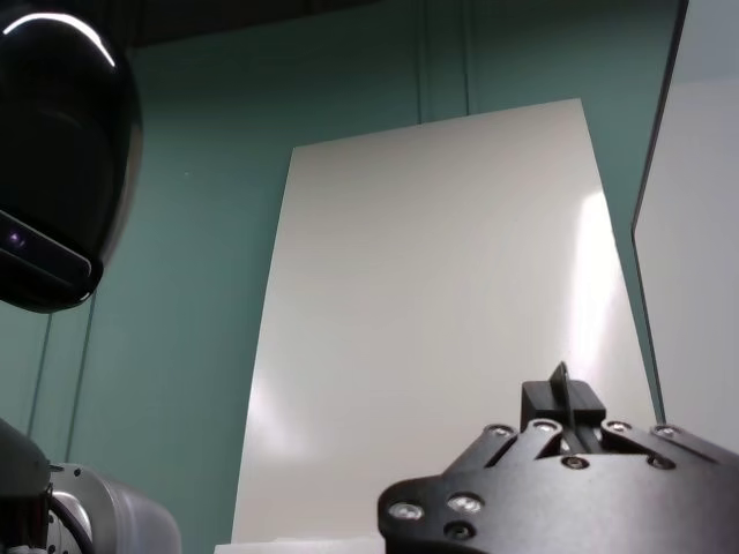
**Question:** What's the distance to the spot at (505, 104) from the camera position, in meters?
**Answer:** 1.93 m.

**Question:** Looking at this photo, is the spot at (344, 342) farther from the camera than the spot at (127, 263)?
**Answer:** No.

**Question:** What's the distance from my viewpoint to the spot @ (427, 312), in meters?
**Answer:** 1.58 m.

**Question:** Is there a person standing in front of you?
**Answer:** No, there is no person in view.

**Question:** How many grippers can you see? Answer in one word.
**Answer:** One

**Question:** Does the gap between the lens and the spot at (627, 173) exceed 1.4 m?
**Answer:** Yes.

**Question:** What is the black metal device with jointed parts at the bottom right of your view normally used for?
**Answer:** It is a gripper, normally used for grasping and holding objects.

